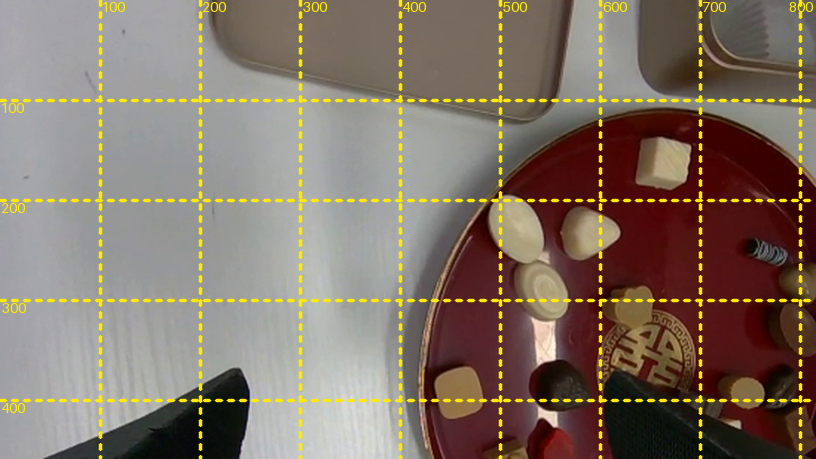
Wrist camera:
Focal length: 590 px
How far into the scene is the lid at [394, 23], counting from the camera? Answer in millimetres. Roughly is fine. 307 mm
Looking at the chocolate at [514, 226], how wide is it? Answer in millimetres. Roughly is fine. 28 mm
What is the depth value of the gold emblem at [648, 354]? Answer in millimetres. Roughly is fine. 361 mm
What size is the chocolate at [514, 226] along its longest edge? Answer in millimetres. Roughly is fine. 40 mm
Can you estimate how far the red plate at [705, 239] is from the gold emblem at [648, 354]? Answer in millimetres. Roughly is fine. 80 mm
